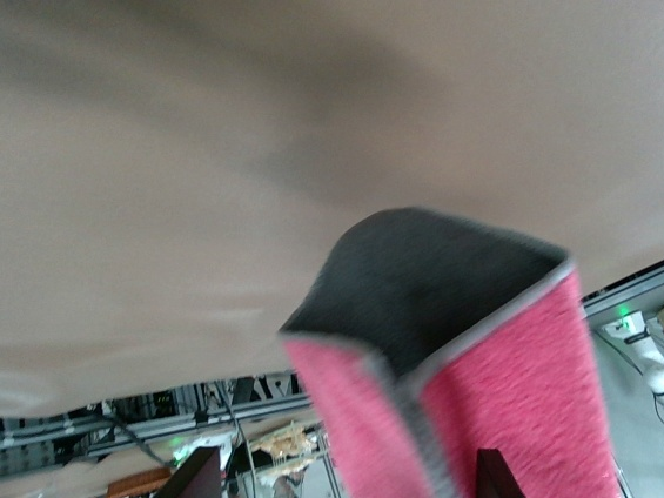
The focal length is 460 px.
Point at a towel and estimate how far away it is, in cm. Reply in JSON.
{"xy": [517, 411], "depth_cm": 16.0}
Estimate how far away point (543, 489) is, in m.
0.16
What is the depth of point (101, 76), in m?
0.23
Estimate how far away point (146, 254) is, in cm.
38.8
